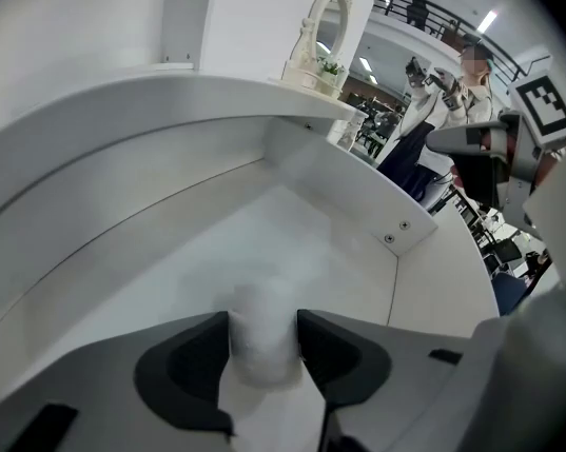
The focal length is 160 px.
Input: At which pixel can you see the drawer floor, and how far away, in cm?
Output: (188, 250), 13.2 cm
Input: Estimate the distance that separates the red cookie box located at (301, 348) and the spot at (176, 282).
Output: I can't see the red cookie box here.
